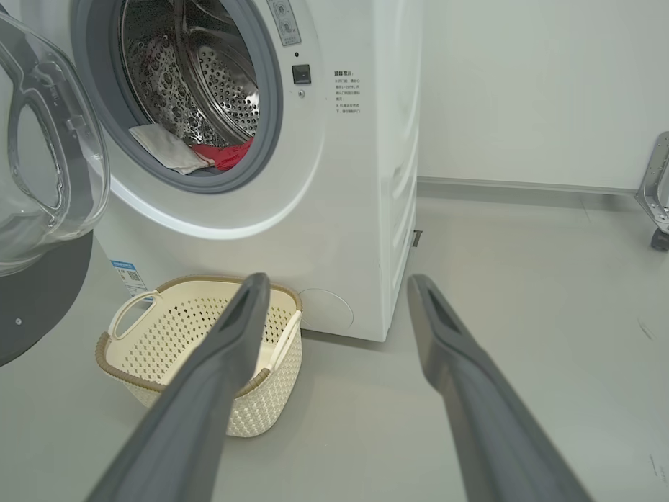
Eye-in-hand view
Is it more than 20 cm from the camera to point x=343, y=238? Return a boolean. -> True
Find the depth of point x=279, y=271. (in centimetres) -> 58.1 cm.
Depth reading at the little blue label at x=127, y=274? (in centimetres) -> 71.4 cm.
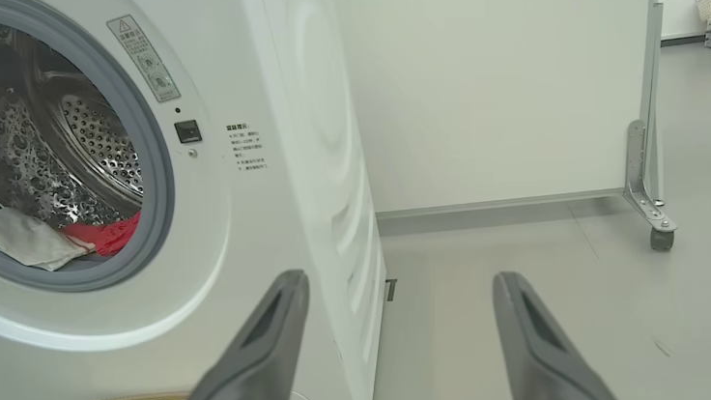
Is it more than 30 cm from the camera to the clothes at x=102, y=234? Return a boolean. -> True
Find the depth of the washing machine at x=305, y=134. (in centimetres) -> 51.9 cm.
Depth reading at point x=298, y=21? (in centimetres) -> 56.0 cm.
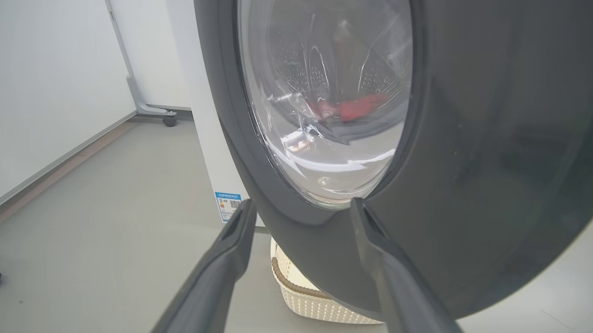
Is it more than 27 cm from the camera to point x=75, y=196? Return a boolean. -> True
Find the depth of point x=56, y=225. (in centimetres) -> 57.9 cm.
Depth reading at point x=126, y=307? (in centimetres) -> 43.9 cm.
